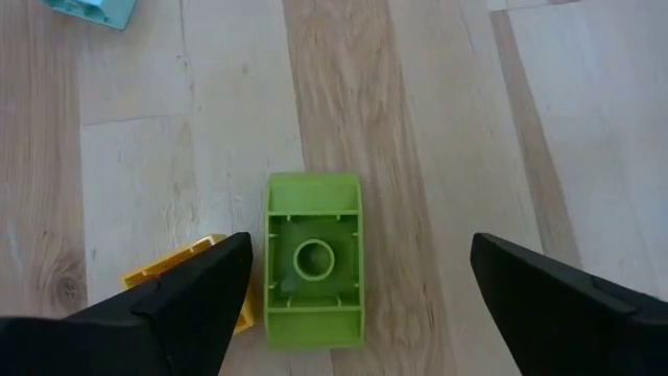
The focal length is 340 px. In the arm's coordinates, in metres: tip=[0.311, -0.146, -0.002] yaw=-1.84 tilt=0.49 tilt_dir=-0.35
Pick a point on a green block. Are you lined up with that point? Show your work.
Green block: pixel (312, 274)
Where the gripper would land: (366, 249)
Error right in the image ~ -0.019 m
Error up in the image ~ -0.007 m
Image right, in the arm's axes = (cos(yaw), sin(yaw)) = (cos(-1.84), sin(-1.84)) = (-0.266, -0.964)
Image up, in the arm's axes = (-sin(yaw), cos(yaw)) = (0.964, -0.266)
Move = error right * image right + error up * image up = -0.019 * (-0.266, -0.964) + (-0.007) * (0.964, -0.266) = (-0.002, 0.020) m
Goal = tip + move = (0.311, -0.146) + (-0.002, 0.020) = (0.309, -0.126) m
Length of the move = sqrt((-0.002)**2 + 0.020**2) = 0.02010 m
Lined up (within 0.02 m)? 0.02010 >= 0.02, so no
